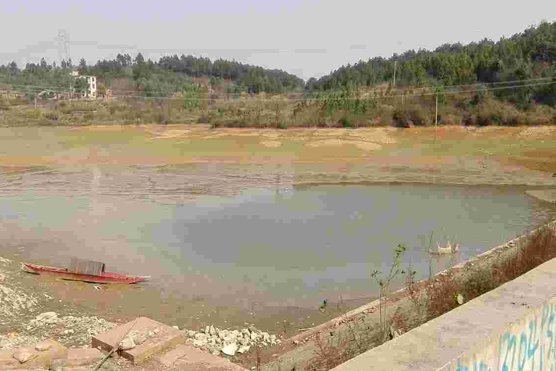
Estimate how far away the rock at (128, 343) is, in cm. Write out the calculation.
Opposite edges: (118, 347), (135, 341)
Actual span ≈ 22.7 cm
Span in the image = sqrt((135 - 118)^2 + (347 - 341)^2) = 18 px
Focal length ≈ 610 px
Depth = focal length * actual span / span in the image = 610 * 22.7 / 18 = 769.3 cm
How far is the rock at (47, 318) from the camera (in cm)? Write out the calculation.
Opposite edges: (31, 320), (59, 318)
Actual span ≈ 45.3 cm
Span in the image = sqrt((59 - 31)^2 + (320 - 318)^2) = 28 px
Depth = focal length * actual span / span in the image = 610 * 45.3 / 28 = 986.9 cm
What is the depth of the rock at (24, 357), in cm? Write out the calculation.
Opposite edges: (12, 357), (36, 353)
Actual span ≈ 27.7 cm
Span in the image = sqrt((36 - 12)^2 + (357 - 353)^2) = 24 px
Depth = focal length * actual span / span in the image = 610 * 27.7 / 24 = 704.0 cm
